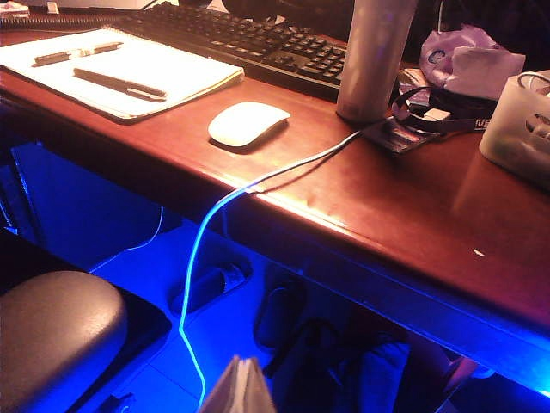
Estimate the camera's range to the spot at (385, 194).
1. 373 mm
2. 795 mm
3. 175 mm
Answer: 1
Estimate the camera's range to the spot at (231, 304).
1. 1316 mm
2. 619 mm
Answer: 1
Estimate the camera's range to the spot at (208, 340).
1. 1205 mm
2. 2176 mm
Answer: 1
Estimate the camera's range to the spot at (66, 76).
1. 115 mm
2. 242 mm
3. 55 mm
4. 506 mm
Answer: 4
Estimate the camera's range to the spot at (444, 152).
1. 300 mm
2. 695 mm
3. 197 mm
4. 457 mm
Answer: 4
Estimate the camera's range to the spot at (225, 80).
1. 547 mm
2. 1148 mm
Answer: 1
